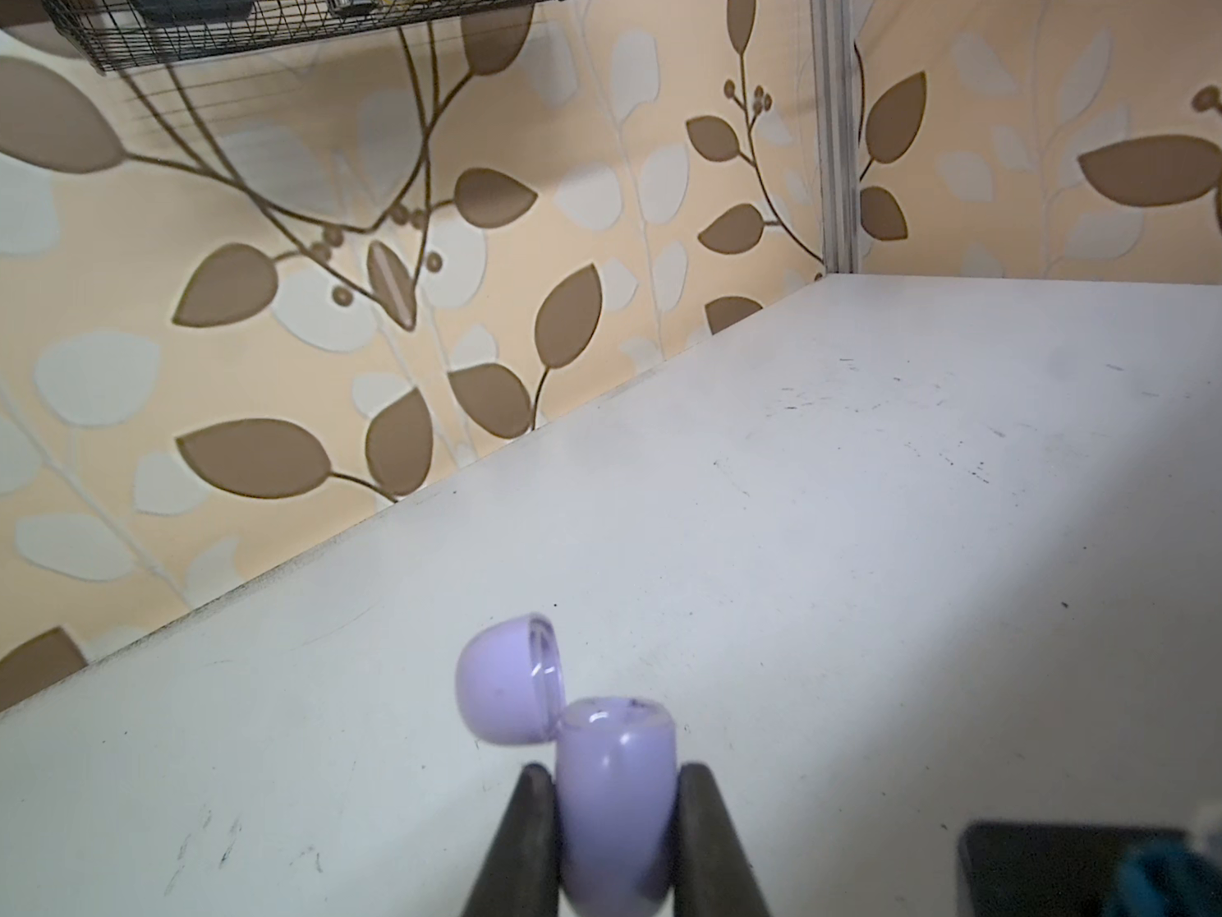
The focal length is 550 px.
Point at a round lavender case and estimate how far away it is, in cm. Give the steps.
Pixel: (506, 674)
Opposite edges: (456, 690), (561, 674)
Size in pixels = sqrt((561 - 456)**2 + (690 - 674)**2) = 106 px
Actual size ~ 2.0 cm
Depth = focal length * actual size / size in pixels = 550 * 2.0 / 106 = 10.4 cm
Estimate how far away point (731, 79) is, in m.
0.641
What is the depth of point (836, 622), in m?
0.284
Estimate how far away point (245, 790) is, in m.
0.297
